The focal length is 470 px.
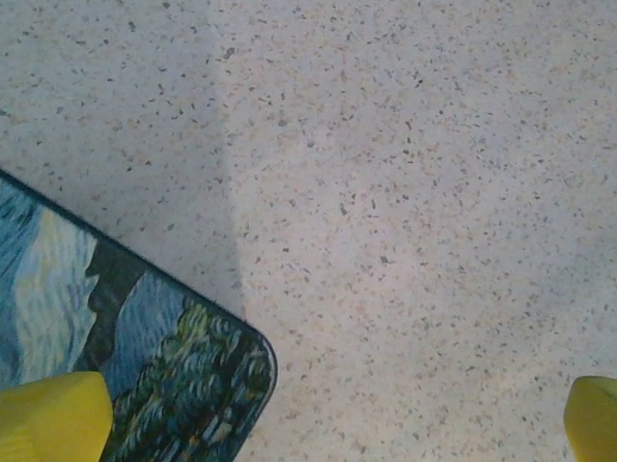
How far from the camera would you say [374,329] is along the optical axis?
22.0 cm

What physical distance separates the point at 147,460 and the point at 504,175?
218 mm

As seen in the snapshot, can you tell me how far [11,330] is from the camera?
12.3cm

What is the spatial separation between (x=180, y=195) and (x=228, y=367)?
0.343 ft

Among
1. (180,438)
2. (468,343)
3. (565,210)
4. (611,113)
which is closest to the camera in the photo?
(180,438)

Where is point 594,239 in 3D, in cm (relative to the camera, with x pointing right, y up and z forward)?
(16.3, -0.5, 25.5)

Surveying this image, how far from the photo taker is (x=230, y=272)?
0.212 metres

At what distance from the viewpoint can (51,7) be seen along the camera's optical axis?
0.719 ft

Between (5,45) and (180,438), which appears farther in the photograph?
(5,45)

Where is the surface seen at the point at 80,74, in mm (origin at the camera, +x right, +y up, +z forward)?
(-105, 72, 216)

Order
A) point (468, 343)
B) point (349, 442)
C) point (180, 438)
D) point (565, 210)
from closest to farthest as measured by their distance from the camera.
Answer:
point (180, 438) → point (349, 442) → point (468, 343) → point (565, 210)

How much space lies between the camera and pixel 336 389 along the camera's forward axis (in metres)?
0.211

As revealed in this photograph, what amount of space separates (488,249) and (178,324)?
0.562ft

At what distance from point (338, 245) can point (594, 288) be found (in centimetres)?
14.8

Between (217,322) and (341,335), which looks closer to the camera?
(217,322)

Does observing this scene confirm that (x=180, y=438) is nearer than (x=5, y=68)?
Yes

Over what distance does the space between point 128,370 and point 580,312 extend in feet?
0.751

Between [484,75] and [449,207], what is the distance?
0.085m

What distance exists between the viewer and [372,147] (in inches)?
9.38

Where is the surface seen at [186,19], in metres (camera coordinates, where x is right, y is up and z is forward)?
(-0.061, 0.105, 0.231)

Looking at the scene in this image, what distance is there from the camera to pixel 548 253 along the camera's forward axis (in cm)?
24.7

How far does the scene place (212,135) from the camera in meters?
0.223

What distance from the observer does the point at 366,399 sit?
0.697ft
